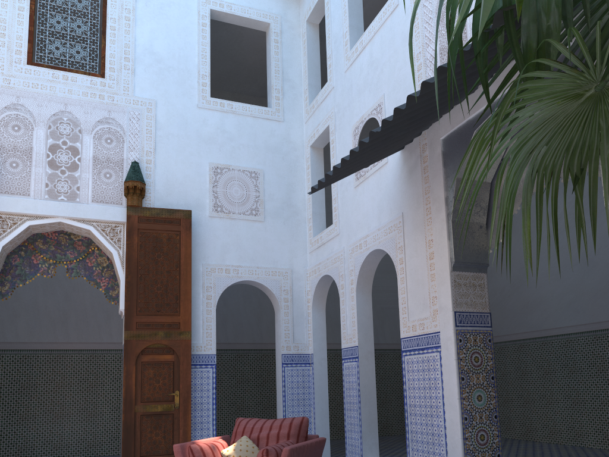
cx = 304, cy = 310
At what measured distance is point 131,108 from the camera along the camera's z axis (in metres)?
4.90

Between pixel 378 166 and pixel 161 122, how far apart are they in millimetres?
2279

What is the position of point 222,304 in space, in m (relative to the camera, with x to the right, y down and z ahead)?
(-1.16, -0.08, 7.31)

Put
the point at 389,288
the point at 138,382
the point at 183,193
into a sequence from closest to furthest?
1. the point at 138,382
2. the point at 183,193
3. the point at 389,288

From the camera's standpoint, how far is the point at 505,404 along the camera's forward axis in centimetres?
719

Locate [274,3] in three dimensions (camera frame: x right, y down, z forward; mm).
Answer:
(-326, -3328, 5651)

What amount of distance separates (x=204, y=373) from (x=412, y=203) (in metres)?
2.44

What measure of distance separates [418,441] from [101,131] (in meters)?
3.85

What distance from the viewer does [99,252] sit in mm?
4886

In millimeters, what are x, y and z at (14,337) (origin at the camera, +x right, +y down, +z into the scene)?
(-3509, 317, 6305)

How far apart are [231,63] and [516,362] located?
5.61 meters

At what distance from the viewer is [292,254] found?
17.4ft

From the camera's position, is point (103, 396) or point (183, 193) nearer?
point (183, 193)

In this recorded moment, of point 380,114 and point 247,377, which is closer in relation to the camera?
point 380,114

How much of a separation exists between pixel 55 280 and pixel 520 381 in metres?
6.18

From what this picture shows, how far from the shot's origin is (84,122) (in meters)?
4.72

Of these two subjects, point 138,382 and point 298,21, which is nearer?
point 138,382

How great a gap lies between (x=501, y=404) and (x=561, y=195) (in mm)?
2888

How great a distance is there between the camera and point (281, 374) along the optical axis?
5.10 m

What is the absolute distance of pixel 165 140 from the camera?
4986 millimetres

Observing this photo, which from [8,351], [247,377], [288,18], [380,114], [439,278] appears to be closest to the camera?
[439,278]

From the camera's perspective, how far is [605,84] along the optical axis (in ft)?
5.62

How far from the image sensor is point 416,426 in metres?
3.47
